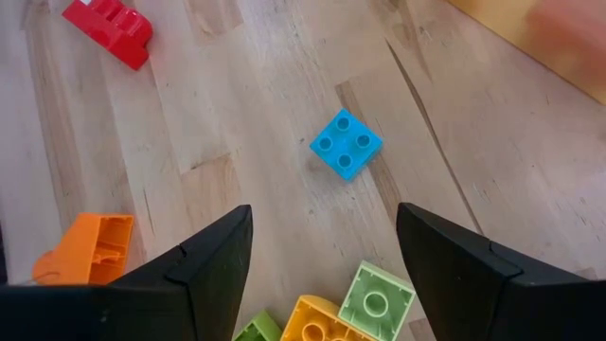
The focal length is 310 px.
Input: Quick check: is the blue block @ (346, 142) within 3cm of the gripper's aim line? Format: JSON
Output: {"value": true}
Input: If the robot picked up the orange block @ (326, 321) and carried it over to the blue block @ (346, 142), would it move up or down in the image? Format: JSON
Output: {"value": "up"}
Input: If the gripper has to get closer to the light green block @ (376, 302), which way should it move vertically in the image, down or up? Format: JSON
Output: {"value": "down"}
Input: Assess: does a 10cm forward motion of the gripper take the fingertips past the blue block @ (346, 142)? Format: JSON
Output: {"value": true}
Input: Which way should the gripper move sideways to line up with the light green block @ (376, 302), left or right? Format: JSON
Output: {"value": "right"}
